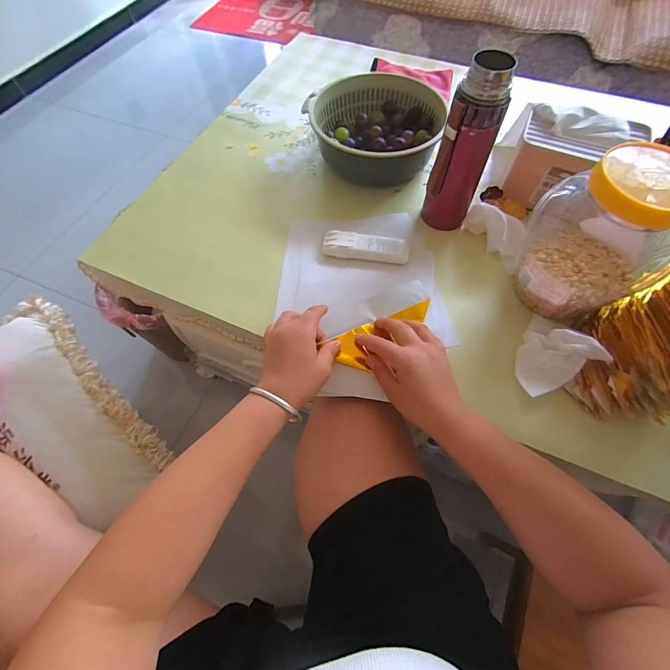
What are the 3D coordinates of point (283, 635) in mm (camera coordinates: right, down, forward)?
(-65, 374, 434)

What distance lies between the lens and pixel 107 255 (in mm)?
521

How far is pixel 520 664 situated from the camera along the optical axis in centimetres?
51.1

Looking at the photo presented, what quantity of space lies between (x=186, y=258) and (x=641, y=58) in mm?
1311

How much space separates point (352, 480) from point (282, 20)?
2558mm

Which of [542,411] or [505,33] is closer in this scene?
[542,411]

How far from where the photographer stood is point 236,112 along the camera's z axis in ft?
2.312

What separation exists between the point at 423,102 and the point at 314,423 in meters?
0.584

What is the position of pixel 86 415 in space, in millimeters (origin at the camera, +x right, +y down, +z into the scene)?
(-407, 132, 569)

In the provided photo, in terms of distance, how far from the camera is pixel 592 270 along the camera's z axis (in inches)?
17.47

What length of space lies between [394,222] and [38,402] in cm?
64.0

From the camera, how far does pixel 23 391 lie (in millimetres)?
559

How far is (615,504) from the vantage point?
64.2cm

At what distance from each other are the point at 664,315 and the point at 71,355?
0.859 m

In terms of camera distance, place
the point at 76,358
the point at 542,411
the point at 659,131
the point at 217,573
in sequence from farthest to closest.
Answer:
the point at 217,573 > the point at 76,358 > the point at 659,131 > the point at 542,411

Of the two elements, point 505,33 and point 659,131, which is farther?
point 505,33

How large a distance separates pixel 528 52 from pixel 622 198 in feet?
3.443

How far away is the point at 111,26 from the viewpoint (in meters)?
2.023

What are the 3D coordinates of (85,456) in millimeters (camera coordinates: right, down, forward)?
(-387, 188, 541)

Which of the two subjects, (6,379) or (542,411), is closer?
(542,411)

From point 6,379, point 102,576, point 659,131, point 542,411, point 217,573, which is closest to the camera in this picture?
point 102,576

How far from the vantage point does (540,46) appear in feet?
3.335

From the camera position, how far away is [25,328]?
633mm
